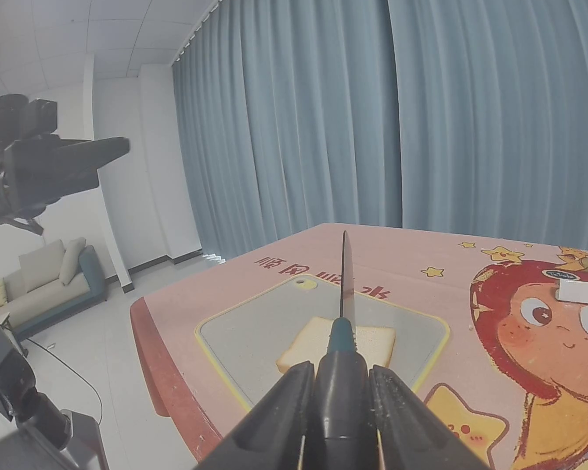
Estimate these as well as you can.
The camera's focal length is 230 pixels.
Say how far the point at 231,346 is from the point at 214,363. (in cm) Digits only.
2.8
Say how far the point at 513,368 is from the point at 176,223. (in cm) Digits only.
365.9
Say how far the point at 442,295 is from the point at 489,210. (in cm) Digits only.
79.2
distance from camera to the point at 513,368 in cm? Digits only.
11.7
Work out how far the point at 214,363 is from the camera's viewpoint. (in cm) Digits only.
21.8
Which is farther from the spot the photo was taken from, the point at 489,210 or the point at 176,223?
point at 176,223
